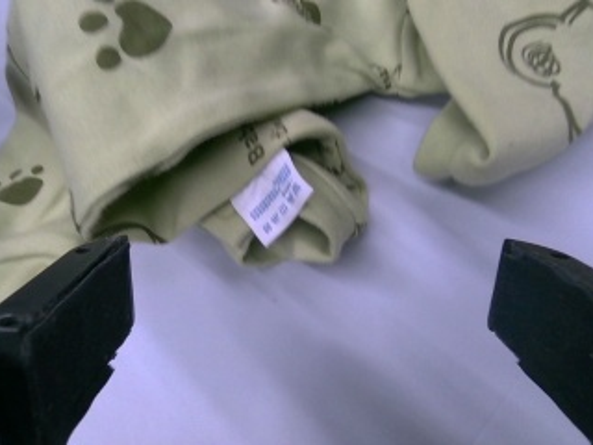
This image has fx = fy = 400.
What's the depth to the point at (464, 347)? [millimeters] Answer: I'd say 128 millimeters.
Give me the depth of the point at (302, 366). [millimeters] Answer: About 132 millimeters from the camera.
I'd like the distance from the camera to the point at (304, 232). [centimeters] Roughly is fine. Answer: 14 centimeters.
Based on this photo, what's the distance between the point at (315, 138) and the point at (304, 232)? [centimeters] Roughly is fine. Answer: Roughly 3 centimeters.
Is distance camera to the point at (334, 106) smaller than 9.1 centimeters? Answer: nope
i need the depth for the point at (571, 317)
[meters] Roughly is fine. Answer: Somewhere near 0.07 meters.
